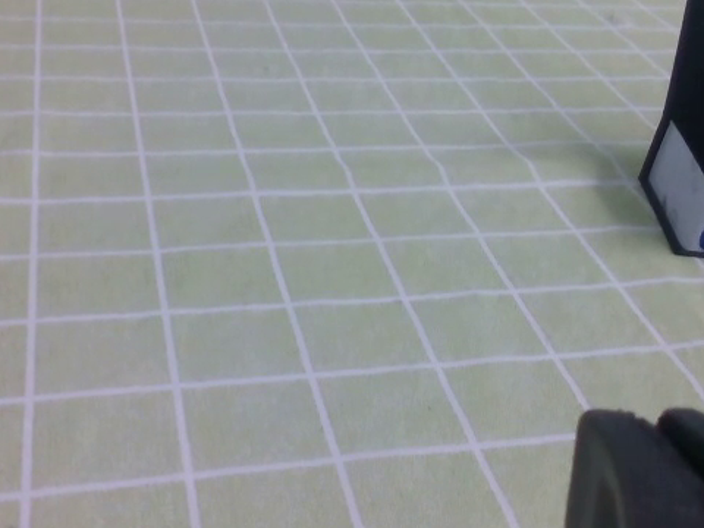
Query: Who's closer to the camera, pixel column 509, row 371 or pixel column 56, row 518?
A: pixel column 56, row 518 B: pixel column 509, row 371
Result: A
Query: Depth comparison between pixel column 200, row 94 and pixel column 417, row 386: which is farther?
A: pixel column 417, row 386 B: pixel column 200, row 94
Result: B
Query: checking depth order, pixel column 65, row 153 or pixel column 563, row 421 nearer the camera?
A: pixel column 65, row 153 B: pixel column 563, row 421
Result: B
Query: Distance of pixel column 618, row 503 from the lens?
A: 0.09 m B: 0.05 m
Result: A
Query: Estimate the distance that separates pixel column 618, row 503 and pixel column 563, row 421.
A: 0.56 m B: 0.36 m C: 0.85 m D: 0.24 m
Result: D
